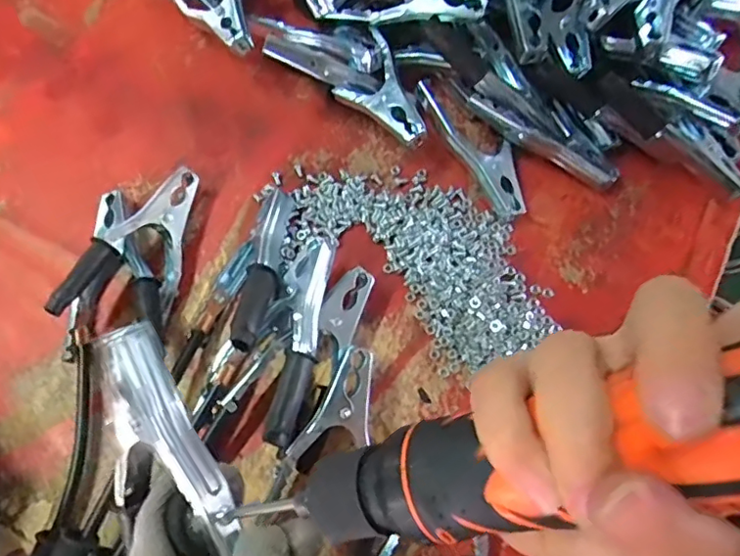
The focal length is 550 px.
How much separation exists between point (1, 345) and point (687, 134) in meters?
0.577

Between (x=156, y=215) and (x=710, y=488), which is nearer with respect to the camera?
(x=710, y=488)

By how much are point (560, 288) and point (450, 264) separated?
8.9cm

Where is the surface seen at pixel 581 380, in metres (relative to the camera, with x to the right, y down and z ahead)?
(0.055, 0.027, 0.145)

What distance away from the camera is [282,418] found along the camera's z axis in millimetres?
348

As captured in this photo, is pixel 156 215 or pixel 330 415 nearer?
pixel 330 415

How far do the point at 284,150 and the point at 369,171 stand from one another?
0.078 metres

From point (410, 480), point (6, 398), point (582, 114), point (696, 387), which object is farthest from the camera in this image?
point (582, 114)

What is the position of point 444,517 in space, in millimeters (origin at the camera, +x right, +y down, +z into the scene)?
(23, 73, 169)

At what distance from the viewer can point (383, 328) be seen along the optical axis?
435mm

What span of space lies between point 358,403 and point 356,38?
0.305m

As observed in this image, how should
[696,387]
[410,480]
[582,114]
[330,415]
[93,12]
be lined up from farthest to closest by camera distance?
[93,12] → [582,114] → [330,415] → [410,480] → [696,387]

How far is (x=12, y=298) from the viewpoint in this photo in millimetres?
442

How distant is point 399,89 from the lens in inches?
17.72

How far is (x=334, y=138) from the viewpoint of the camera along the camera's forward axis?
19.25 inches

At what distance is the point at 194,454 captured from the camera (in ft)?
0.838

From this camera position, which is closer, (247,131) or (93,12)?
(247,131)

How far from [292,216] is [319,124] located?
0.308 ft

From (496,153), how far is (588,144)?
76 mm

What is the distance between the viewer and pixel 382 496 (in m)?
0.182

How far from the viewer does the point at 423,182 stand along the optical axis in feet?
1.541

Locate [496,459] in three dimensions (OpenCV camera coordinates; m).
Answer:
(0.035, 0.050, 0.151)

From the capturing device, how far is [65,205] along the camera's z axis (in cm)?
46.9
